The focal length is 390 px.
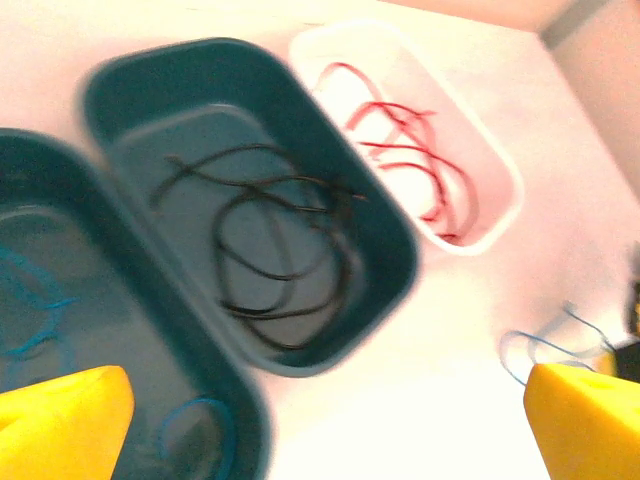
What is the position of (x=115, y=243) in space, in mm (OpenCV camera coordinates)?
(-129, 3, 246)

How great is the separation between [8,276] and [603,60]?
896 mm

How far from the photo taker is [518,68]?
24.98 inches

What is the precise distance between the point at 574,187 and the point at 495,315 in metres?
0.292

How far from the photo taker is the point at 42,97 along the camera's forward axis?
29.1cm

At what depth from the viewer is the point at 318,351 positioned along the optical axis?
281mm

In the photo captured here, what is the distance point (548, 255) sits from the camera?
0.471 metres

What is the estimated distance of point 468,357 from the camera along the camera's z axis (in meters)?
0.360

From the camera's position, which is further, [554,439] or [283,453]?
[283,453]

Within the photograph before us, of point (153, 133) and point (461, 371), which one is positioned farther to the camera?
point (461, 371)

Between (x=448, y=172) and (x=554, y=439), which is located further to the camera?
(x=448, y=172)

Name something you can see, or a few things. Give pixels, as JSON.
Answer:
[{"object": "black cables", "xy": [290, 209]}]

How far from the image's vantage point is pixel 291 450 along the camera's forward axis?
0.873 ft

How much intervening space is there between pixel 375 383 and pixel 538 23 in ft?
2.439

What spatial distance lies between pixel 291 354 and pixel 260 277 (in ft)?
0.205

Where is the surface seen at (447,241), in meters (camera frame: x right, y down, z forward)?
(0.128, 0.002, 0.396)

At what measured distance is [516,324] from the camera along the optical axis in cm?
40.2

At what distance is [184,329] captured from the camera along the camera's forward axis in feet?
0.777
